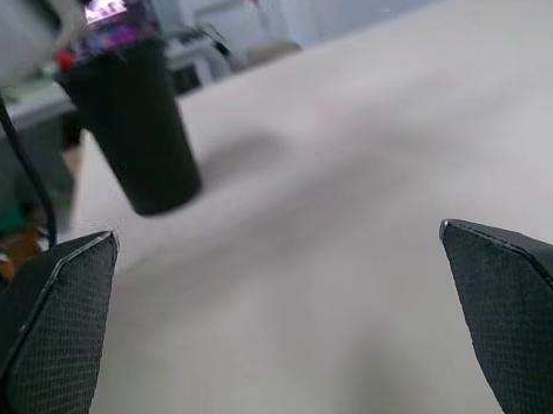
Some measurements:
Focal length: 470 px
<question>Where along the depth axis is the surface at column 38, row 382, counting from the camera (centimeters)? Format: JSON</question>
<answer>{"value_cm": 5.9}</answer>
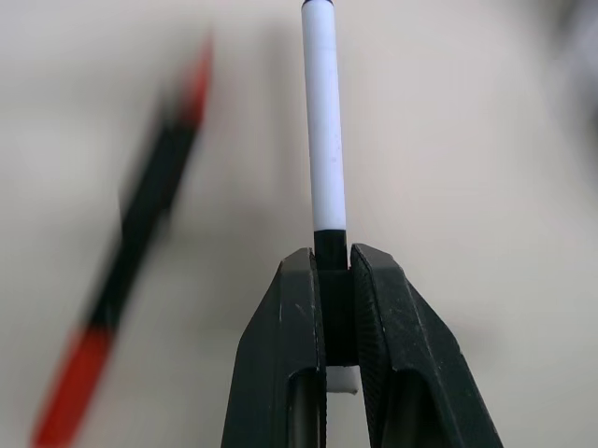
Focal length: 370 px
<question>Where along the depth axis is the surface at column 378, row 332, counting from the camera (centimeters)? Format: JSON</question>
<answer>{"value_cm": 6.5}</answer>
